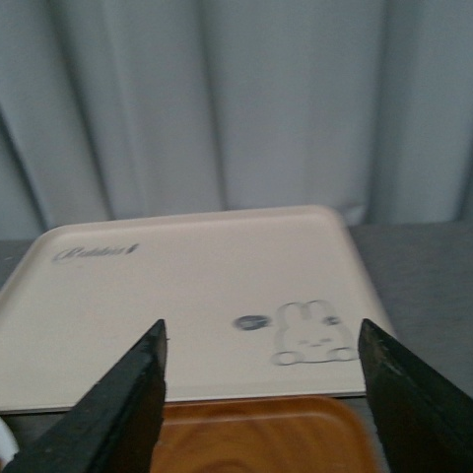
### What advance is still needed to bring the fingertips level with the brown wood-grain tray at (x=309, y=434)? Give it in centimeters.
9.2 centimeters.

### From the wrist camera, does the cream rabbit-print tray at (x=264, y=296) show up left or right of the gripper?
Right.

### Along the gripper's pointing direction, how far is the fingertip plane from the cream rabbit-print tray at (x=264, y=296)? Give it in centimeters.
24.0 centimeters.

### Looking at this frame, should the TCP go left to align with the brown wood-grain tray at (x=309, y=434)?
Nope.

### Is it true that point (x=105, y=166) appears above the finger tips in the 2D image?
Yep.

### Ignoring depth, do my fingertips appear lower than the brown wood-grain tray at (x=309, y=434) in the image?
Nope.

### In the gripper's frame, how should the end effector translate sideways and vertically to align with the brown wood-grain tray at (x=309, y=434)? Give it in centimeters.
Right 5.1 centimeters, down 18.2 centimeters.

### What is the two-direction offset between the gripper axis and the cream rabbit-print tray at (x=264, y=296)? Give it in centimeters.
Right 3.2 centimeters, down 17.8 centimeters.

